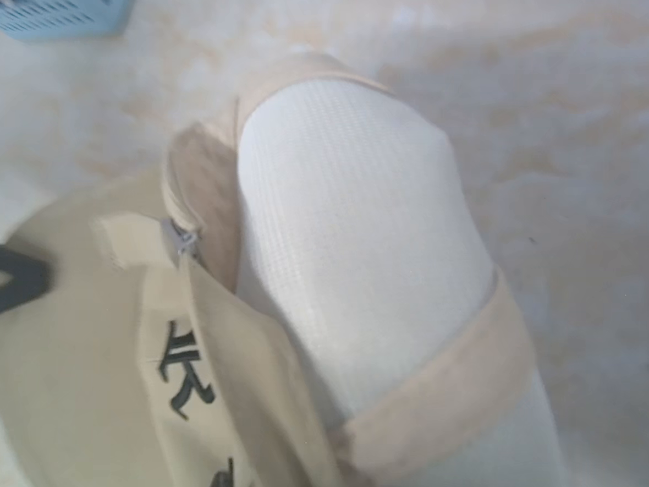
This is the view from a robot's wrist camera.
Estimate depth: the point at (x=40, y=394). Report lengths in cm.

around 14.7 centimeters

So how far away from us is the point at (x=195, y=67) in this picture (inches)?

around 9.9 inches

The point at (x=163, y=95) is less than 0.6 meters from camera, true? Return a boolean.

true

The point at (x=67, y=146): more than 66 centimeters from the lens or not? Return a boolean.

false

